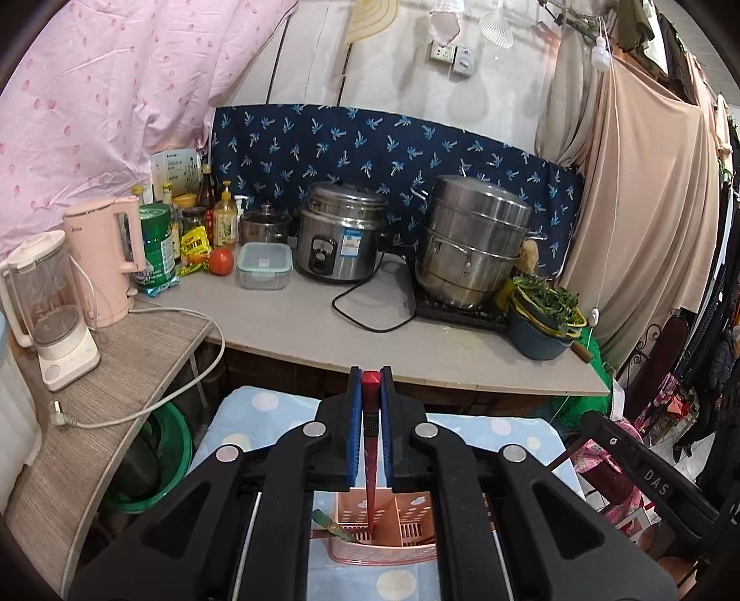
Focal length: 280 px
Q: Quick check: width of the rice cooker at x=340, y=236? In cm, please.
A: That'd be about 22.4 cm.
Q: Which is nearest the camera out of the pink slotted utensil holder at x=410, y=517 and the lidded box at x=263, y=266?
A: The pink slotted utensil holder, it seems.
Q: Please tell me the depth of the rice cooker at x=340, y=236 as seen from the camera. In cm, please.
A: 72.4 cm.
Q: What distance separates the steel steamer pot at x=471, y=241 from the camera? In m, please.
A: It's about 0.640 m away.
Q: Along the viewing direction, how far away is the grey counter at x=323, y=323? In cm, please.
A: Roughly 63.7 cm.
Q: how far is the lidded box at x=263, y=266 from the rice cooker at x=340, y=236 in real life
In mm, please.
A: Just about 213 mm.
